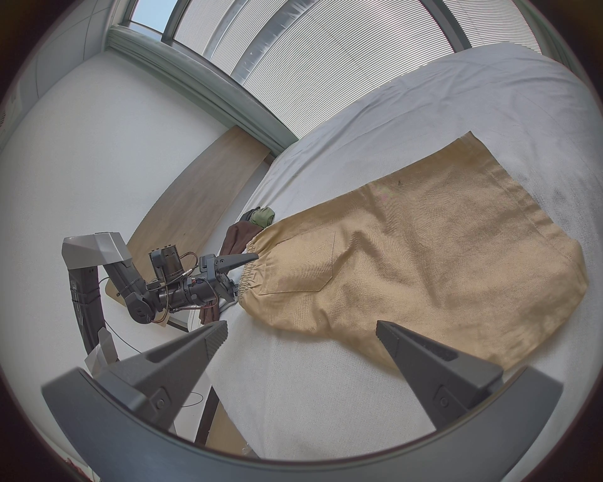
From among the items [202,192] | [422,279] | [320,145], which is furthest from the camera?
[202,192]

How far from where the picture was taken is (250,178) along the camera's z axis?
3.822 feet

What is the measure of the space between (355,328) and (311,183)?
0.43 meters

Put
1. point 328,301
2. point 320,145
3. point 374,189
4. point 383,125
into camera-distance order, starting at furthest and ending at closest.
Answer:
point 320,145 > point 383,125 > point 374,189 > point 328,301

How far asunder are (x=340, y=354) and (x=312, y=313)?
0.07 meters

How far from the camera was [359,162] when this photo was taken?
0.35m

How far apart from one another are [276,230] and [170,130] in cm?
131.0

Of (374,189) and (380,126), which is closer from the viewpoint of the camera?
(374,189)

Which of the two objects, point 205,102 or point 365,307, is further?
point 205,102

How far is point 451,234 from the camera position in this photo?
13.8 cm

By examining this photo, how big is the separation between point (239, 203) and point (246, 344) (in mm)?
970

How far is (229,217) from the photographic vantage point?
40.26 inches

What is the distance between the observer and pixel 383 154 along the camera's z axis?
0.30 meters

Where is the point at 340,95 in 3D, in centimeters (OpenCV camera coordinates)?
(26.7, -98.2, 85.1)

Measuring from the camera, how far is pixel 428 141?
0.732ft

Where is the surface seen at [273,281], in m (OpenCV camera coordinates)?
(-0.045, 0.065, 0.262)

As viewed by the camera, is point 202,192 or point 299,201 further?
point 202,192

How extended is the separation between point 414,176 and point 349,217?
119mm

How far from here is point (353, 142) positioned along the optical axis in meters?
0.43

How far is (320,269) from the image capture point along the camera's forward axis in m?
0.23

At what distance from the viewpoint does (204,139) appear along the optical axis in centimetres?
102.5

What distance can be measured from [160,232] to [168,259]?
2.352 feet

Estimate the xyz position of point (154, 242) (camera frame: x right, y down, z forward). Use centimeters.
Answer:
(-80.7, 0.3, 70.7)
